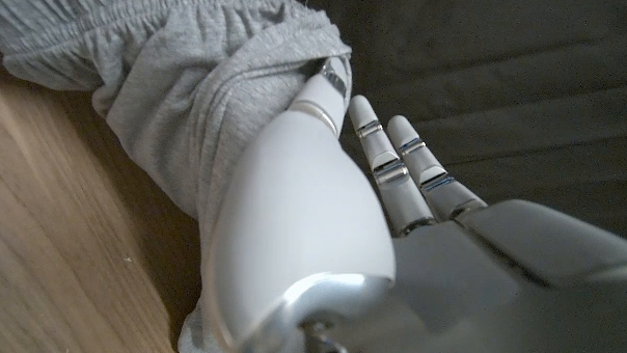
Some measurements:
How much distance separates the camera from the gathered waistband located at x=162, y=3 in cm?
Around 13 centimeters
How much distance separates the camera from the spot at pixel x=163, y=344 in cm?
Around 23 centimeters
How much distance separates the camera from the spot at pixel x=174, y=126 in cm?
Around 13 centimeters
How much distance separates the camera from the spot at pixel x=519, y=169 in cm?
Around 51 centimeters
